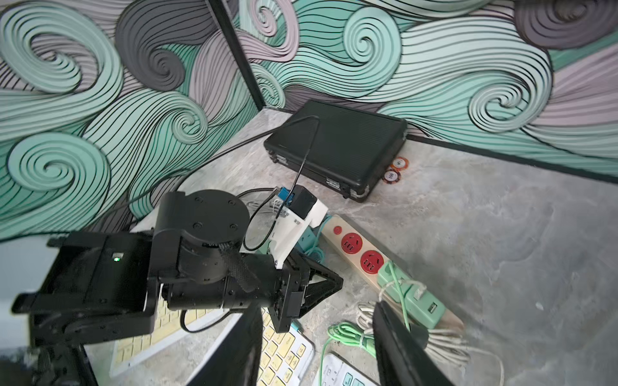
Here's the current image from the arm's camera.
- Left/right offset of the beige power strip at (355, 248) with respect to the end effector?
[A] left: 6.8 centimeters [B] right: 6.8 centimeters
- B
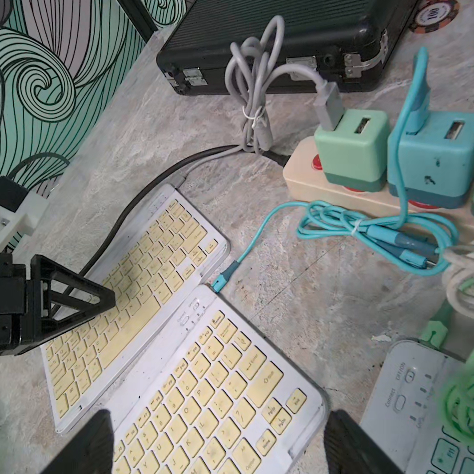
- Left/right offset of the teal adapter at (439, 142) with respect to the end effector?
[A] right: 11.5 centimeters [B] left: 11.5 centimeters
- A
